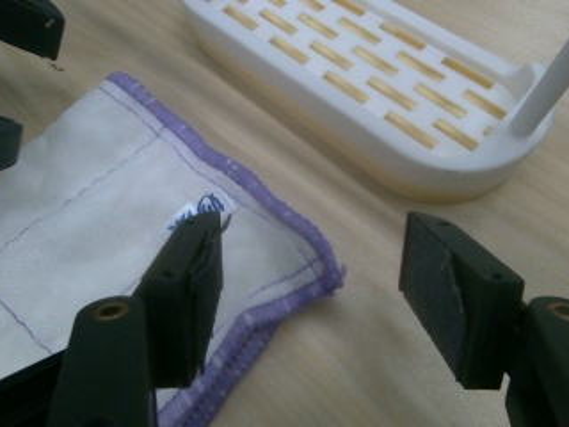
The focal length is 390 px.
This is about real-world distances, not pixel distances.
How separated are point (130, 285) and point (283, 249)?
52mm

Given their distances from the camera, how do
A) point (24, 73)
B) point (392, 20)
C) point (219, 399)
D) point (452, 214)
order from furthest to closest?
point (24, 73) > point (392, 20) > point (452, 214) > point (219, 399)

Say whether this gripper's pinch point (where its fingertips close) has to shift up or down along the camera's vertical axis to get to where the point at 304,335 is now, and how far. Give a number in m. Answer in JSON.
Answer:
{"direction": "down", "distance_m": 0.034}

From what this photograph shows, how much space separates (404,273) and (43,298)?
0.412 ft

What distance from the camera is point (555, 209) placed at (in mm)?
140

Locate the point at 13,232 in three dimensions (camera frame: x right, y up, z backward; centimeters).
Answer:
(-10.5, -0.7, -14.7)

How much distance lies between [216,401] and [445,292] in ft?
0.27

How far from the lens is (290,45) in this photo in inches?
6.53

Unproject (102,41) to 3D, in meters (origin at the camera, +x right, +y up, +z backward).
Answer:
(-0.093, 0.088, -0.195)

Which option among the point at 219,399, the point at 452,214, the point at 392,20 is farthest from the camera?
the point at 392,20

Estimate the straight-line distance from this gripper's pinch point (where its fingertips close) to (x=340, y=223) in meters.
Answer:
0.04

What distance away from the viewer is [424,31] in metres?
0.16

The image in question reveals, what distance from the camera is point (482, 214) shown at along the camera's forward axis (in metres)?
0.14

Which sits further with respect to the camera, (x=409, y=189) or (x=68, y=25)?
(x=68, y=25)

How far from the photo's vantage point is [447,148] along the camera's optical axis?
13.9 cm

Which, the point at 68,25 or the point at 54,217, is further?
the point at 68,25

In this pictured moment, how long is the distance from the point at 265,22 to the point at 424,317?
0.14 m

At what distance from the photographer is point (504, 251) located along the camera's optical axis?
135 mm

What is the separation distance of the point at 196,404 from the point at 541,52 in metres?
0.20

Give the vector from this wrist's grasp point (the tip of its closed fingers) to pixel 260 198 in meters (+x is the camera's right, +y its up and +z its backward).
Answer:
(-0.015, 0.012, -0.024)

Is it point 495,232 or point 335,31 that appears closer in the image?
point 495,232

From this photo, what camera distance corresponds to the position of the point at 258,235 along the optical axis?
0.442 ft

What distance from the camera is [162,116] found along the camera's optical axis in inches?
6.17

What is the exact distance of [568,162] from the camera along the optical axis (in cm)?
14.7

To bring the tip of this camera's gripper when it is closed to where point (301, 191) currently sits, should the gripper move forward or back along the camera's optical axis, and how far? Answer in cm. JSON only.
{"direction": "forward", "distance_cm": 3.9}

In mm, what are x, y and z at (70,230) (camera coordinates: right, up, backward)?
(-81, -6, -144)
